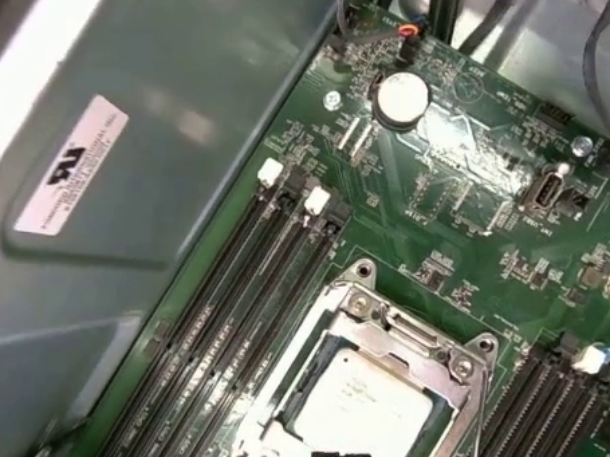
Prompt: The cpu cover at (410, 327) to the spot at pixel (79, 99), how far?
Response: 146 mm.

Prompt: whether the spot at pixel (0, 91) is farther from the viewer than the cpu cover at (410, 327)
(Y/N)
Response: N.

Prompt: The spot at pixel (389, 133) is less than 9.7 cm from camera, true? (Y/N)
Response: N.

